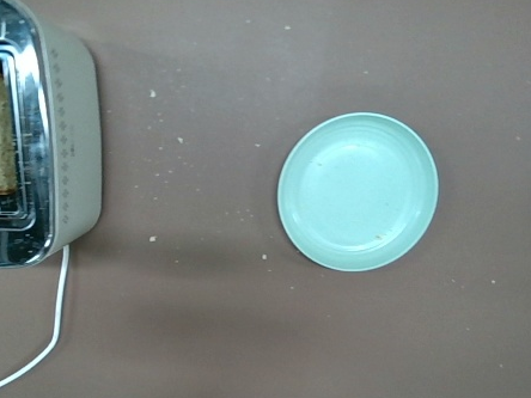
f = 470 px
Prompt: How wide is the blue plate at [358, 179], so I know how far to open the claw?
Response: approximately 7.8 in

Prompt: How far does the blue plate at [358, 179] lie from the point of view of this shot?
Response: approximately 23.1 in

